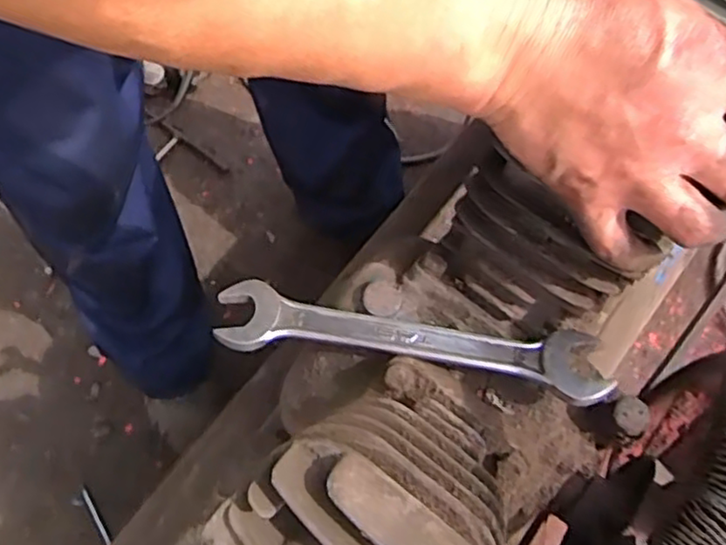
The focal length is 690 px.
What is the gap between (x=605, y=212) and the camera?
0.30m

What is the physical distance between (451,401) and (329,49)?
7.71 inches

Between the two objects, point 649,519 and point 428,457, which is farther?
point 649,519

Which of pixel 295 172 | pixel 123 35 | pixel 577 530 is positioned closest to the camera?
pixel 123 35

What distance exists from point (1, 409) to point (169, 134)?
49.4cm

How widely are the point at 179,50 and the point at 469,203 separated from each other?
7.88 inches

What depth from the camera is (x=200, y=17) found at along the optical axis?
238 millimetres

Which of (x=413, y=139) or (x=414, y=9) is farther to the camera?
(x=413, y=139)

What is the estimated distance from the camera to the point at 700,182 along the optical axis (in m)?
0.29

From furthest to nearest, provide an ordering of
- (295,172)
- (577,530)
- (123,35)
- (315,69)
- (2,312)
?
(2,312) > (295,172) > (577,530) > (315,69) > (123,35)

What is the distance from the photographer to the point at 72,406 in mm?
1004

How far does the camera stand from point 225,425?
67.1 cm

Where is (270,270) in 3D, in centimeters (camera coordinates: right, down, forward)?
(-14.3, -0.3, 106.6)

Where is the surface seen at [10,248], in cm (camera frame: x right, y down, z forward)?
(-54.8, -3.7, 106.6)

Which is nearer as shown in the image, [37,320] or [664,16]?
[664,16]

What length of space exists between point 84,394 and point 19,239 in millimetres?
269

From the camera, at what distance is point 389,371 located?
14.77 inches

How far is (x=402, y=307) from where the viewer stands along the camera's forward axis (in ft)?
1.29

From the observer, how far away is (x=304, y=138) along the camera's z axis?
2.998 feet

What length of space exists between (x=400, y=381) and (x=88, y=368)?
2.580 feet

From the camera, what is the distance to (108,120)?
1.986ft

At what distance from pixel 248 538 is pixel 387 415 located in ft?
0.29

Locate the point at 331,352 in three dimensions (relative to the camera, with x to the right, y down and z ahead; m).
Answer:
(-0.019, 0.047, 0.410)
